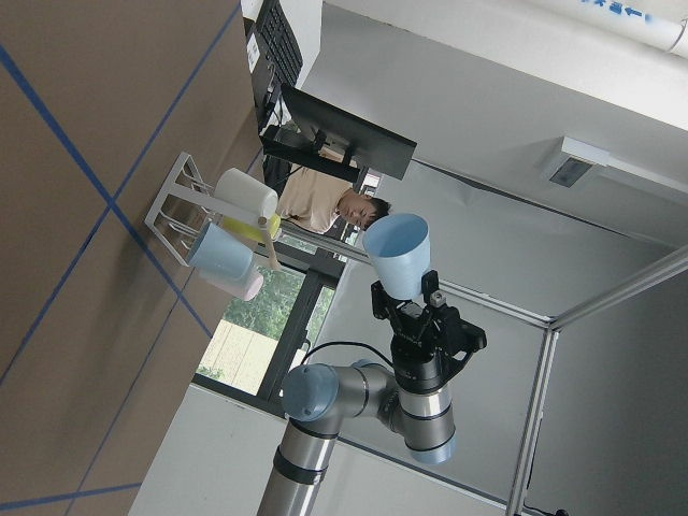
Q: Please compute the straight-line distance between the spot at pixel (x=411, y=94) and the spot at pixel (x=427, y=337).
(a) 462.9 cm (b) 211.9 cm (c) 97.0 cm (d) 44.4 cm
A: b
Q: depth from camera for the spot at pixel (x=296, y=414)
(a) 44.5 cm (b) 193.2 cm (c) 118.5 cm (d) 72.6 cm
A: d
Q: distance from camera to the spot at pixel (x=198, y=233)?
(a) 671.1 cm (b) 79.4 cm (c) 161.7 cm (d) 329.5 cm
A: b
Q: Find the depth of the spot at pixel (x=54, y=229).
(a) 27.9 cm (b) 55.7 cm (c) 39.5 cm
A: b
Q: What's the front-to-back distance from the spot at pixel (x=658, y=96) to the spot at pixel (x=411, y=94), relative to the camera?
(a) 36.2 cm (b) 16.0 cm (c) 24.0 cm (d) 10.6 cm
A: a
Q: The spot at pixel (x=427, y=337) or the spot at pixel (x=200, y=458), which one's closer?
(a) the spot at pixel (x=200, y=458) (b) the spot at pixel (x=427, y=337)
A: b
